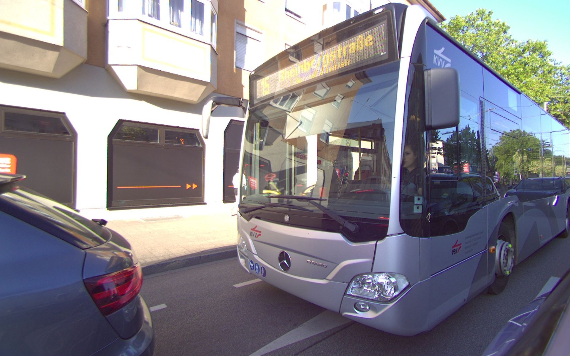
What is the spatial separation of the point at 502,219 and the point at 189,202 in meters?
8.24

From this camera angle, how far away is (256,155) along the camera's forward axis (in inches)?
165

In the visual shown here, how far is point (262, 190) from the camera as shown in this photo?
4.22m

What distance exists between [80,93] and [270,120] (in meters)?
6.16

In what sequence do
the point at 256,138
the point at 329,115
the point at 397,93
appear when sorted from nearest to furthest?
the point at 397,93 < the point at 329,115 < the point at 256,138

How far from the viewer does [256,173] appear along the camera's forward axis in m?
4.24

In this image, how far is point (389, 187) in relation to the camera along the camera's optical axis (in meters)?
2.36

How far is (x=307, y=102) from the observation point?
10.1 feet

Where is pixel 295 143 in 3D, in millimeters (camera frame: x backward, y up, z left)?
(-4780, 486, -232)

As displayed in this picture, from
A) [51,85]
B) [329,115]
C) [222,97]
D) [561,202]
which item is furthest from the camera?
[51,85]

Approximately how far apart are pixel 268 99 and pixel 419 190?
81.6 inches

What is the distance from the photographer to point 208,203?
33.1 ft

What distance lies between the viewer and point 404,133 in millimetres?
2210

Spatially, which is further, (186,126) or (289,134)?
(186,126)

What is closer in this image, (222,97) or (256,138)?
(222,97)

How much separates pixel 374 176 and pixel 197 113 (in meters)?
8.38

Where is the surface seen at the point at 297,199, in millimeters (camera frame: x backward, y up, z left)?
(-2998, -243, -162)

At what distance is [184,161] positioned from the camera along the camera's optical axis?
378 inches

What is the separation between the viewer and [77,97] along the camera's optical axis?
758 cm

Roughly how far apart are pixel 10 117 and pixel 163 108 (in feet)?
11.8

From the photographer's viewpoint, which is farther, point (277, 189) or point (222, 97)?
point (277, 189)

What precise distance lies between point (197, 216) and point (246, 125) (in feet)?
18.8

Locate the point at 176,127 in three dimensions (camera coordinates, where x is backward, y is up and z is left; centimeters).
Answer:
(-942, 144, 334)
